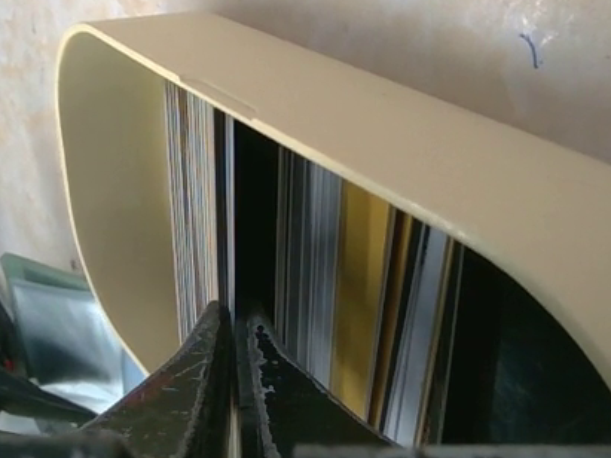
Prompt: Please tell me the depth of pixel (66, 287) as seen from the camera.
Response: Maybe 13.2 in.

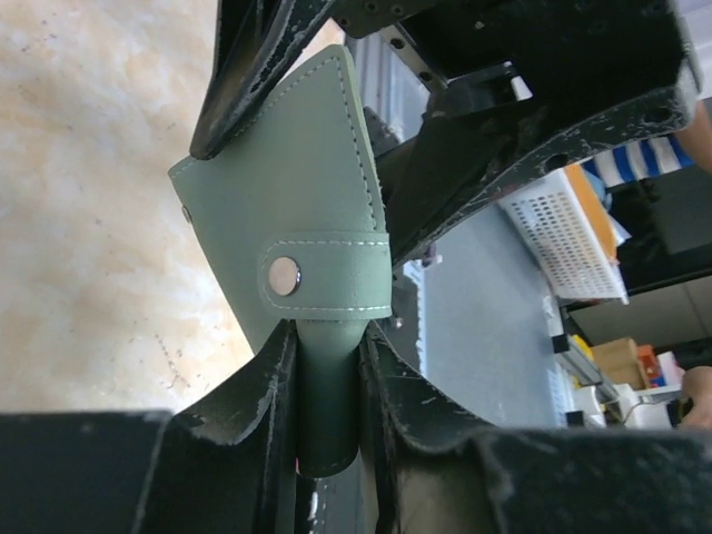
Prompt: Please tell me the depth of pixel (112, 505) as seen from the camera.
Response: Maybe 1.3 in.

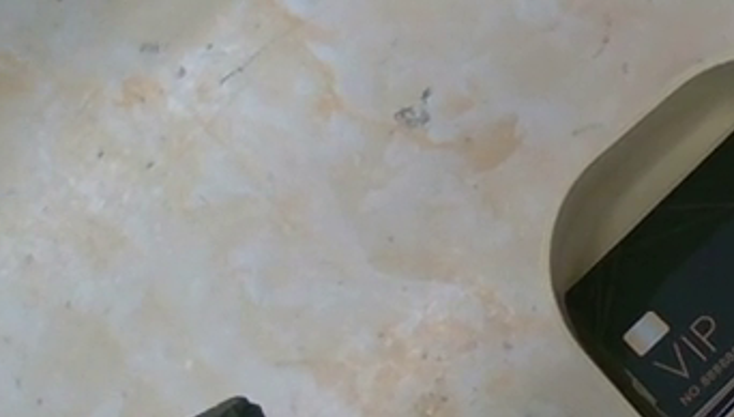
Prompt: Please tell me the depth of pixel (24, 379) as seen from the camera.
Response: Maybe 12.2 in.

